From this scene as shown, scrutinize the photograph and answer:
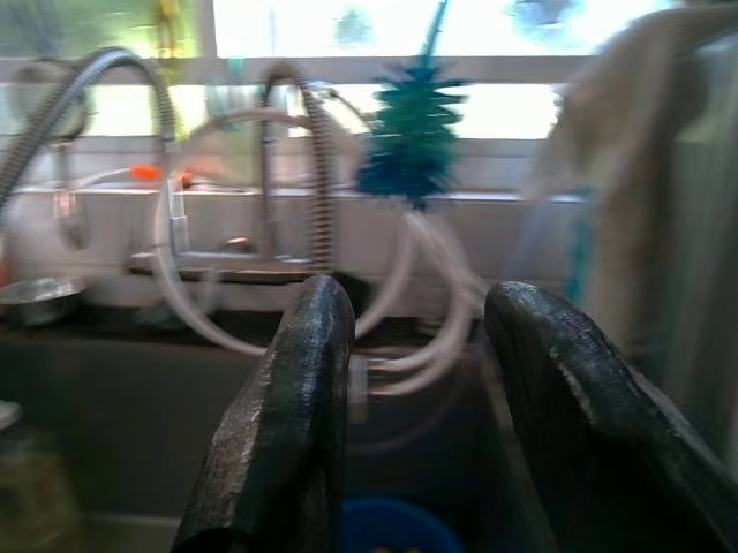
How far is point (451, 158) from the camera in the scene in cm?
27.6

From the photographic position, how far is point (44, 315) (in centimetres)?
48.2

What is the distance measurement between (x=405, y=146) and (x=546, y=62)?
25.7 cm

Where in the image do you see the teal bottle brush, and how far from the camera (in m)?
(412,143), 0.276 m

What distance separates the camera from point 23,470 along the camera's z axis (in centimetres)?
46.2

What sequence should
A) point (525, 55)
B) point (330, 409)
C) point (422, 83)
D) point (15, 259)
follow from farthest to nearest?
point (15, 259) → point (525, 55) → point (422, 83) → point (330, 409)

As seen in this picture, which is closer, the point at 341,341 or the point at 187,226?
the point at 341,341

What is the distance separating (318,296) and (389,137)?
8.35 inches

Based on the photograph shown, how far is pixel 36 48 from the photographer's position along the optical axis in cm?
48.1

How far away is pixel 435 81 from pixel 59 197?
0.442 m

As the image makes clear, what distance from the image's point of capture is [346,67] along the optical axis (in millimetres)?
466

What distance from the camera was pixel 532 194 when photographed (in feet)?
1.393

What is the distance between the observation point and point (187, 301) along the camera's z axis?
17.38 inches

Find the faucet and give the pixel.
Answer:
[295, 161]

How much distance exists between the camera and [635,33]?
301 mm

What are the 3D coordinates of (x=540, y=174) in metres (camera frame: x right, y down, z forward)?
(0.157, -0.090, 0.421)

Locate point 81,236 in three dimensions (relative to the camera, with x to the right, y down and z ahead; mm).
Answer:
(-321, -41, 512)

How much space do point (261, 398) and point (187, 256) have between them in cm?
41.9

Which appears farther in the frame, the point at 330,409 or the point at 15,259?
the point at 15,259
